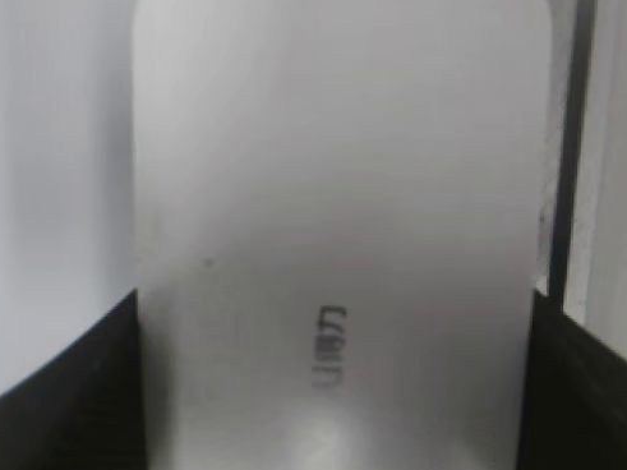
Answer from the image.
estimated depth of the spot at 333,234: 9.1 cm
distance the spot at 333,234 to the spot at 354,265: 0.5 cm
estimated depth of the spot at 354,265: 9.2 cm
